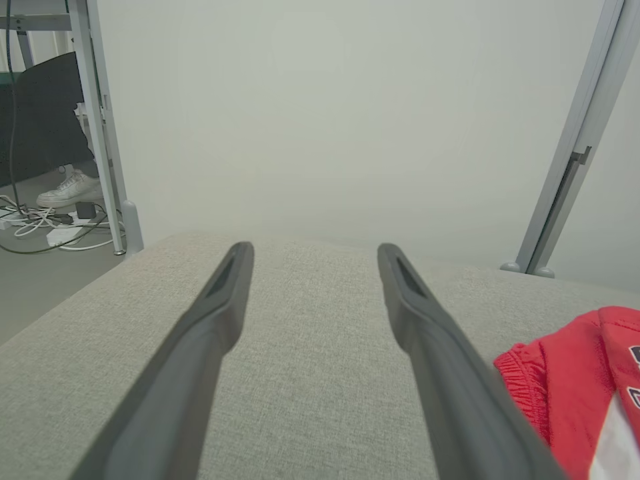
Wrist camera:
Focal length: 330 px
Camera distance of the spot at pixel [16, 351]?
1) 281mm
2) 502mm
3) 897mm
1) 281mm
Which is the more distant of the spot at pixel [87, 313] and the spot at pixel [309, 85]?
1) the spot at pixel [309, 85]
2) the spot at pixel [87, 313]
1) the spot at pixel [309, 85]
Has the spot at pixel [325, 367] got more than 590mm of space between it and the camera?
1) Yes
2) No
2) No
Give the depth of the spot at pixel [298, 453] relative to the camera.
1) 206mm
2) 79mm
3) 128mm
1) 206mm
